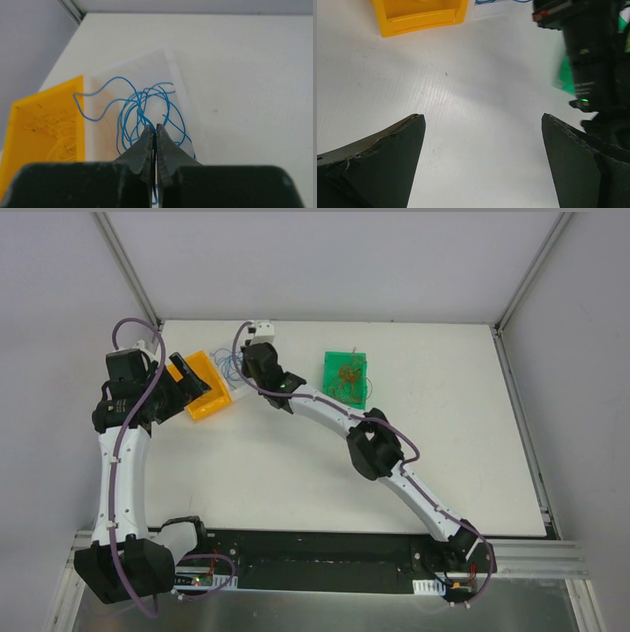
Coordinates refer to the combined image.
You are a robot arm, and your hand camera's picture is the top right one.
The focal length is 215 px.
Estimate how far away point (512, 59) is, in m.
0.41
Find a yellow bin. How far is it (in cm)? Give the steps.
Location: (421, 19)
Edges: (373, 5), (471, 5)
Span in pixels = 471 - 373 = 98 px
Real span ≈ 12.6 cm
Depth = focal length · real span / span in pixels = 215 · 12.6 / 98 = 27.6 cm
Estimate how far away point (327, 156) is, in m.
0.07
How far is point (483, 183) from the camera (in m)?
0.42
